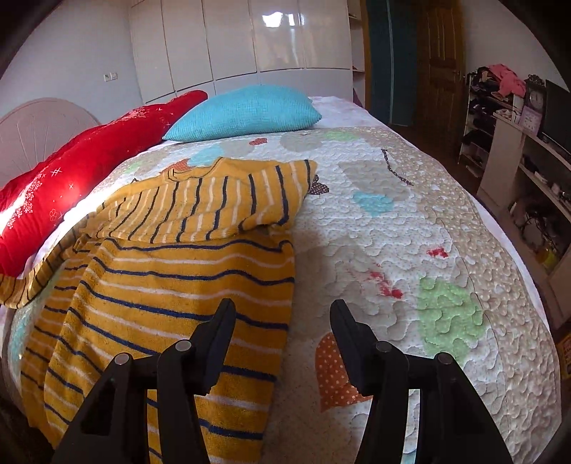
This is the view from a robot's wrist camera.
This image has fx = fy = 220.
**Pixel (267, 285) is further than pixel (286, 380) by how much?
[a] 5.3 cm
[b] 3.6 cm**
[a] 5.3 cm

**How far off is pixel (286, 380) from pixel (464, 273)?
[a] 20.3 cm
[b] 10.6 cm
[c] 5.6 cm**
[a] 20.3 cm

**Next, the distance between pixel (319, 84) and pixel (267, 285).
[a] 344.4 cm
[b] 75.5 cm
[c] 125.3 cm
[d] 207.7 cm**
[d] 207.7 cm

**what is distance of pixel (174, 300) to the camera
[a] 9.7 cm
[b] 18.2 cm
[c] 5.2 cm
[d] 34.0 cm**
[b] 18.2 cm

